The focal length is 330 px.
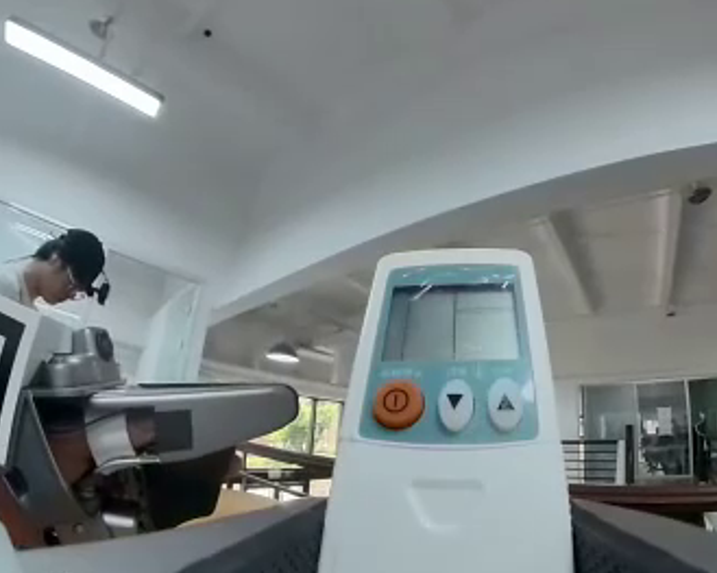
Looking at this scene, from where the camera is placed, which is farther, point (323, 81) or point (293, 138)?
point (293, 138)

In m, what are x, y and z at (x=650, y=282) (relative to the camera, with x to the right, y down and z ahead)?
(4.606, -0.229, 3.968)

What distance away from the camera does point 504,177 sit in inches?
51.78

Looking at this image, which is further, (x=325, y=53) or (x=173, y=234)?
(x=173, y=234)

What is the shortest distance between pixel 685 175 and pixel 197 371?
3.684 meters

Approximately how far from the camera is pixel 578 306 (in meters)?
5.230

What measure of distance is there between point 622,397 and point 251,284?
21.249 feet

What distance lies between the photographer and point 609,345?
16.254 feet

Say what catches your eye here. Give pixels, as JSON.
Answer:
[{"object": "remote control", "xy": [447, 500]}]

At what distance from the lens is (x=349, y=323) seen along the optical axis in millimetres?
6086

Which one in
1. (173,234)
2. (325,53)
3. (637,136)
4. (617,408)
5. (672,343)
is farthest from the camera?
(617,408)

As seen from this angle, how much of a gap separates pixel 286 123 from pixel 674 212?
396.3 centimetres

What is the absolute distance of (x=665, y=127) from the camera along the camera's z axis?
2.805 ft

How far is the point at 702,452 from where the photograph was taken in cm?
321.9

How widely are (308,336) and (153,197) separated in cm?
349.5

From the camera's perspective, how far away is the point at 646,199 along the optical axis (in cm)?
274.8

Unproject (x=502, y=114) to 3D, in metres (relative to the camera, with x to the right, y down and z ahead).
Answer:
(0.681, -0.905, 1.501)

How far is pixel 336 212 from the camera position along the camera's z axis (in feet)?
7.213
